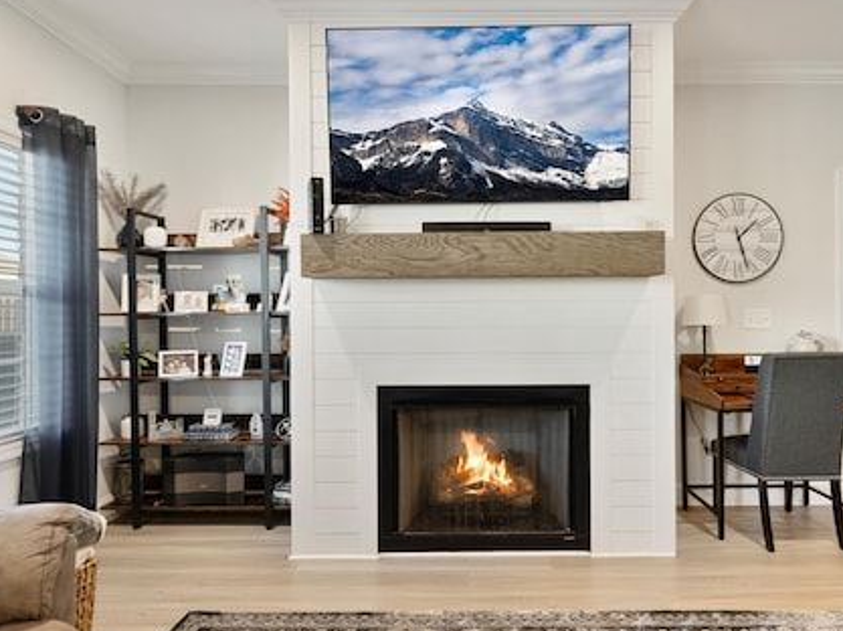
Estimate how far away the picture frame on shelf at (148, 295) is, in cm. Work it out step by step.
Opposite edges: (150, 273), (149, 312)
Actual size ≈ 22.2 cm
Size in the image = √((150 − 149)² + (312 − 273)²) = 39 px
Focal length ≈ 650 px
Distance from the camera = focal length × actual size / size in the image = 650 × 22.2 / 39 = 370.0 cm
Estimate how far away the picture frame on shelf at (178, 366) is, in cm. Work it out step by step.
Opposite edges: (157, 364), (199, 364)
Actual size ≈ 23.3 cm
Size in the image = 199 − 157 = 42 px
Distance from the camera = focal length × actual size / size in the image = 650 × 23.3 / 42 = 360.6 cm
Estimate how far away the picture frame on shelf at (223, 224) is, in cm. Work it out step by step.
Opposite edges: (197, 227), (255, 226)
Actual size ≈ 34.1 cm
Size in the image = √((255 − 197)² + (227 − 226)²) = 58 px
Distance from the camera = focal length × actual size / size in the image = 650 × 34.1 / 58 = 382.2 cm
